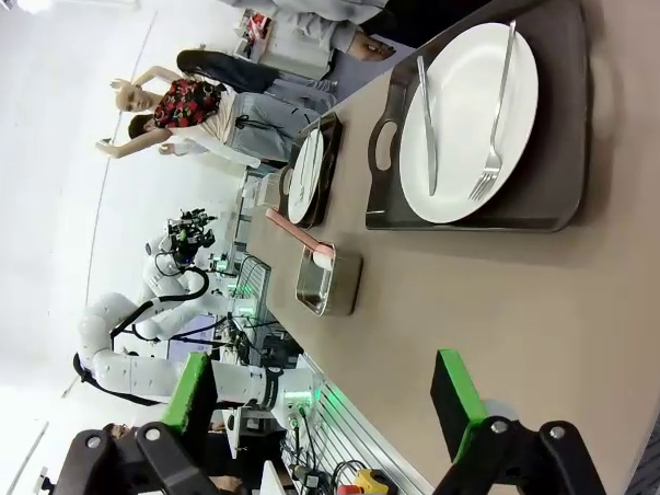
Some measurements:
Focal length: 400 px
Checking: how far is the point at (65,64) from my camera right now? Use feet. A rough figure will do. Roughly 11 ft.
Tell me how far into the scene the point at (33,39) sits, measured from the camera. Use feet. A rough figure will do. Maybe 10 ft.
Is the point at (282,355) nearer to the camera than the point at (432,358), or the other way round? Should be the point at (432,358).
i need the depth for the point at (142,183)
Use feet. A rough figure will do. It's roughly 13 ft from the lens.
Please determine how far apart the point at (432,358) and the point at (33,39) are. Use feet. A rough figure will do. Estimated: 16 ft.
